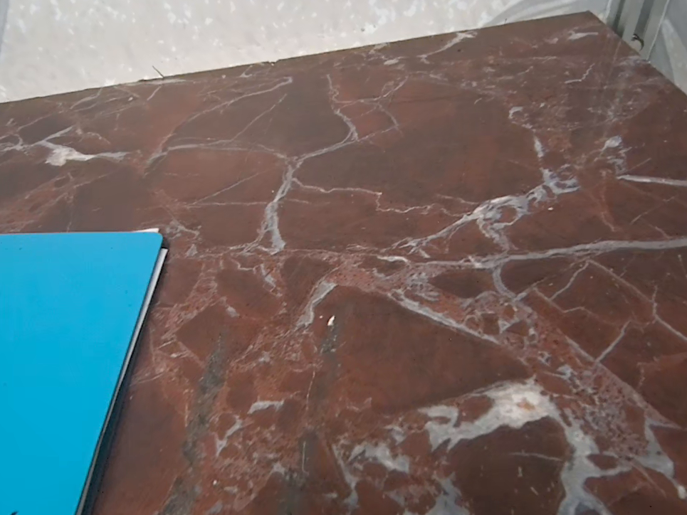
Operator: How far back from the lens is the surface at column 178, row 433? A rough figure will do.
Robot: 0.19 metres
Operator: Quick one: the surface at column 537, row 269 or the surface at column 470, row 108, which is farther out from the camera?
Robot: the surface at column 470, row 108
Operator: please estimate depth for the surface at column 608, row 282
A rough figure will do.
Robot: 0.23 metres
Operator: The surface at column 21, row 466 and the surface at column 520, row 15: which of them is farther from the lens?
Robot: the surface at column 520, row 15
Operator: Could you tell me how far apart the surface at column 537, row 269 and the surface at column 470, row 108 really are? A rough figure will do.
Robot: 0.15 metres
